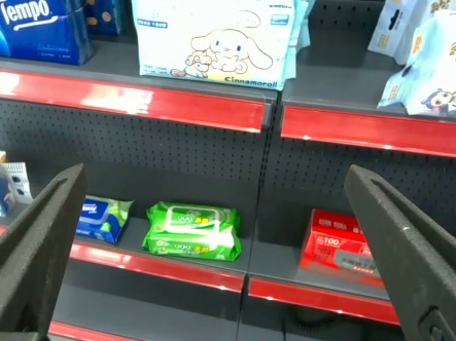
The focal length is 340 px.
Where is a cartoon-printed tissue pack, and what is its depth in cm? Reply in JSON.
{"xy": [219, 41], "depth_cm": 43.0}
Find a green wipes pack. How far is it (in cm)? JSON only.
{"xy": [191, 231], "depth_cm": 70.5}
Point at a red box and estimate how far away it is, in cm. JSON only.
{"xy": [336, 250], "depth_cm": 66.5}
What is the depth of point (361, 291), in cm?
68.5
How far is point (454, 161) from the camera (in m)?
0.637
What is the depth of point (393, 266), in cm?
10.0
